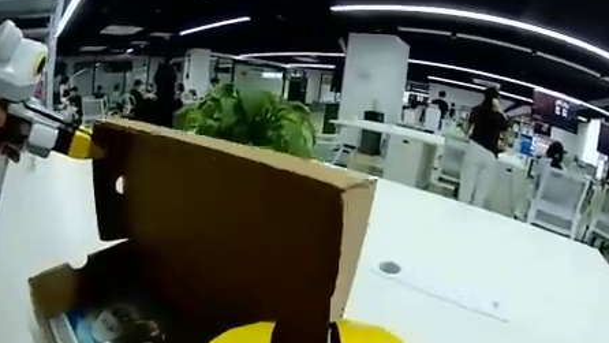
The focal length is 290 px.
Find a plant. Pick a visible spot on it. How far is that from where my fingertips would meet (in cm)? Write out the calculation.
Where the fingertips would meet: pixel (328, 313), depth ~ 12.8 cm
Plant: pixel (262, 119), depth ~ 64.6 cm
Ahead = object depth - fingertip depth = 64.6 - 12.8 = 51.8 cm
Right of the fingertips ~ -10.8 cm
Down from the fingertips ~ -23.1 cm
Distance = sqrt(ahead**2 + right**2 + down**2) = sqrt(51.8**2 + (-10.8)**2 + (-23.1)**2) = 57.7 cm
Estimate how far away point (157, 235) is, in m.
0.262
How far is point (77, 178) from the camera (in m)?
0.749
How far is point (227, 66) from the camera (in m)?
5.548
